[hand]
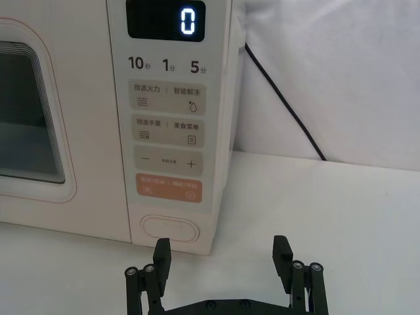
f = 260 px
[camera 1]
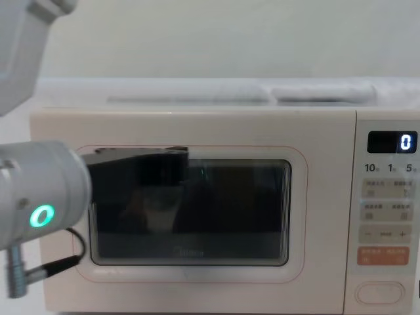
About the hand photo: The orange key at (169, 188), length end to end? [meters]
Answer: 0.057 meters
